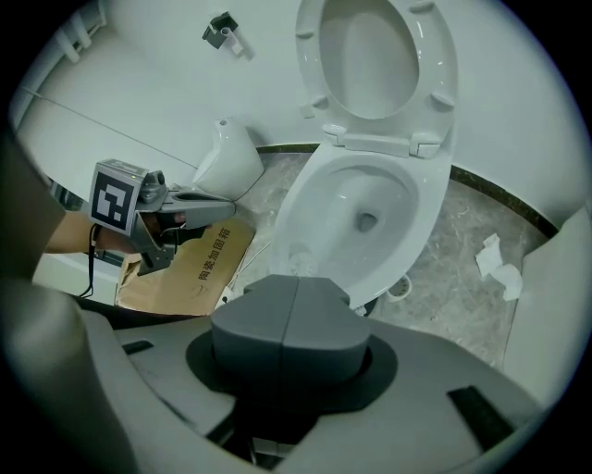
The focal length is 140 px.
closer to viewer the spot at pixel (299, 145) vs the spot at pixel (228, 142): the spot at pixel (228, 142)
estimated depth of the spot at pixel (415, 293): 42.1 cm
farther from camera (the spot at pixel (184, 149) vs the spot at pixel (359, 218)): the spot at pixel (184, 149)
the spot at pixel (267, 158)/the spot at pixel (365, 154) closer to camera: the spot at pixel (365, 154)
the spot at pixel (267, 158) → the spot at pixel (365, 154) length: 126.9 cm
